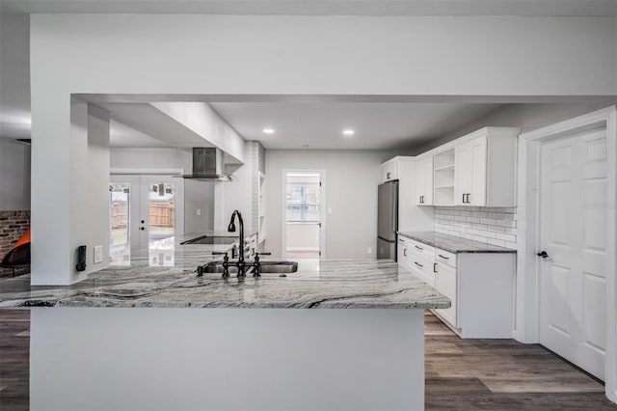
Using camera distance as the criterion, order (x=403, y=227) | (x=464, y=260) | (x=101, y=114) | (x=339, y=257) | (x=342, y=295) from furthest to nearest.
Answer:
(x=339, y=257)
(x=403, y=227)
(x=464, y=260)
(x=101, y=114)
(x=342, y=295)

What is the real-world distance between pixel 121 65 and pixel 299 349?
190cm

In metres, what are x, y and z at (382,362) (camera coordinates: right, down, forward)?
(0.42, 0.88, 1.84)

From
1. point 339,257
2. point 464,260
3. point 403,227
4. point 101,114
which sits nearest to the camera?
point 101,114

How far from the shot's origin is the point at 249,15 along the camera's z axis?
186 centimetres

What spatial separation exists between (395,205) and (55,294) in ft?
15.2

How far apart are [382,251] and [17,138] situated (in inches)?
256

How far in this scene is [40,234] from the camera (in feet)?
6.01

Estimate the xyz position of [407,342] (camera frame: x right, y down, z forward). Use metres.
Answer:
(0.56, 0.77, 1.85)

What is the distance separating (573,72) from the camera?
1870 mm

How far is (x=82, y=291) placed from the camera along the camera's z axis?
1.75 m

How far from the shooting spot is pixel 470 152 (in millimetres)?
3635

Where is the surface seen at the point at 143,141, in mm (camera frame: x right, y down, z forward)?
(-2530, -981, 5016)

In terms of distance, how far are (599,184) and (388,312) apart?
2.07m

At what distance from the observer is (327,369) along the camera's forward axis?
1842 mm

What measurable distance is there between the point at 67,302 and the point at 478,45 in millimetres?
2592

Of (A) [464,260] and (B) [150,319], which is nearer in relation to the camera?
(B) [150,319]

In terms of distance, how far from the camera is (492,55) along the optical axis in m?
1.87

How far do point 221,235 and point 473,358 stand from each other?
3.39 metres

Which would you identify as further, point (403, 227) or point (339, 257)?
point (339, 257)

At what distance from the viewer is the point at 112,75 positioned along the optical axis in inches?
73.3

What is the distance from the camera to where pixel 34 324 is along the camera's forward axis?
1.83 m

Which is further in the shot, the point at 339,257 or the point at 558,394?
the point at 339,257
